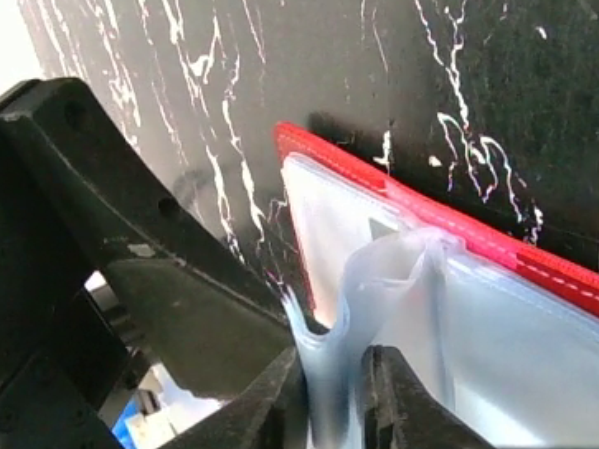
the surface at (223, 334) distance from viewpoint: 17.8 cm
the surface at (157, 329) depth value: 18.7 cm
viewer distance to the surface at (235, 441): 8.6 cm
